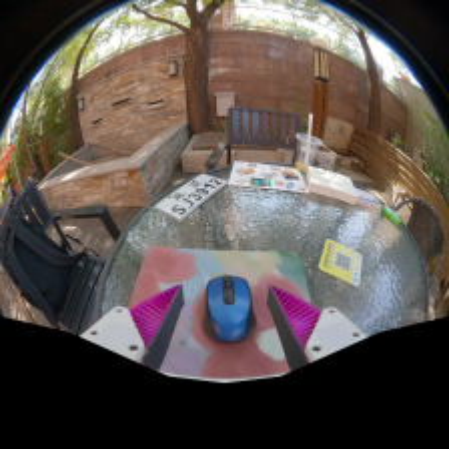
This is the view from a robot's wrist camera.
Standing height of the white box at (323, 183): 3.4 centimeters
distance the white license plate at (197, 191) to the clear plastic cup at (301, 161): 34.2 centimeters
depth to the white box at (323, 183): 40.2 centimeters
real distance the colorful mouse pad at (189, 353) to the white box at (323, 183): 46.8 centimeters
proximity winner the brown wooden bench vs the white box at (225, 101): the brown wooden bench
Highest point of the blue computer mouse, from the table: 3.7 centimeters
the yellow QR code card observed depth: 25.9 centimeters
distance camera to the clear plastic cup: 49.6 centimeters
